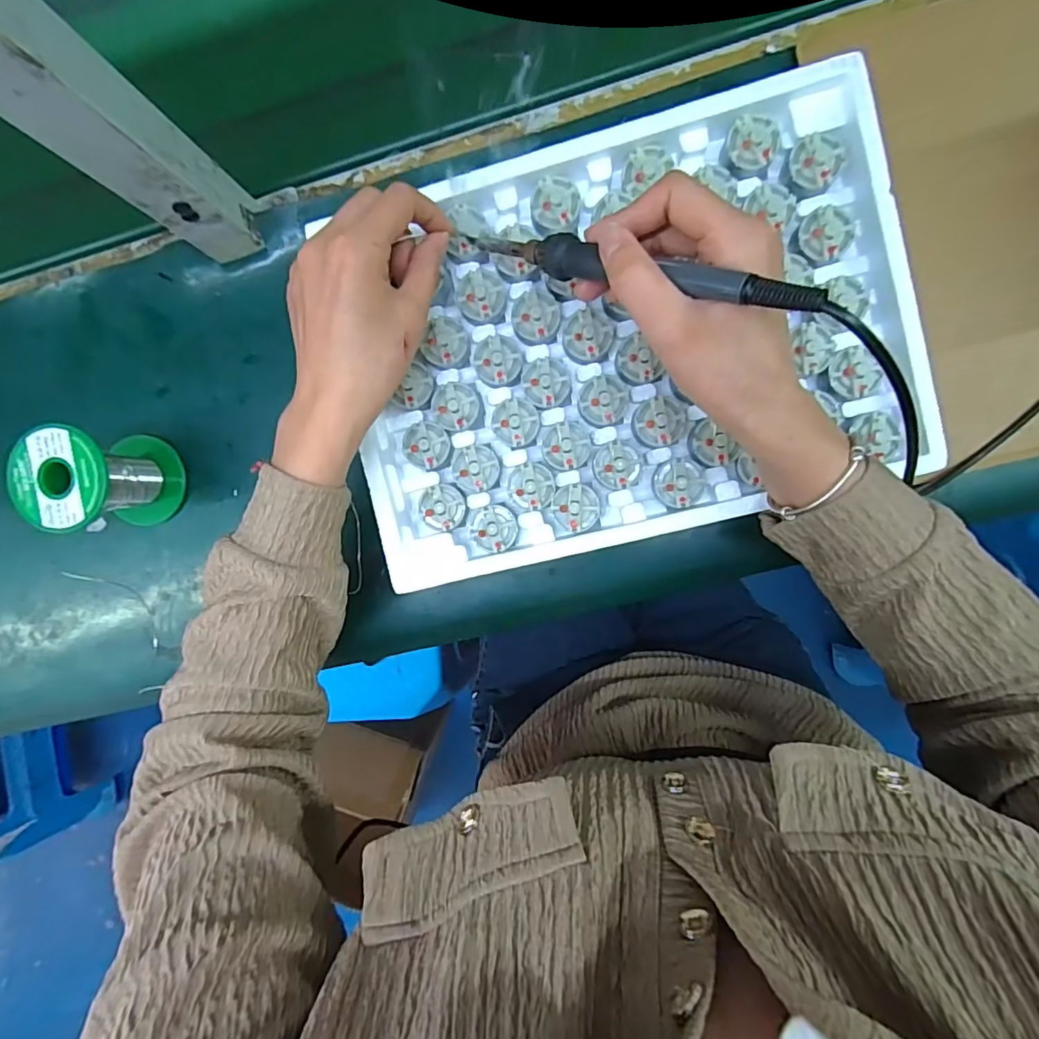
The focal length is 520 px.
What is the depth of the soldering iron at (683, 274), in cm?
26.6
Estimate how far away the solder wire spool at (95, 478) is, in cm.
36.8
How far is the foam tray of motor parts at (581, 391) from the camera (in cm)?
34.3
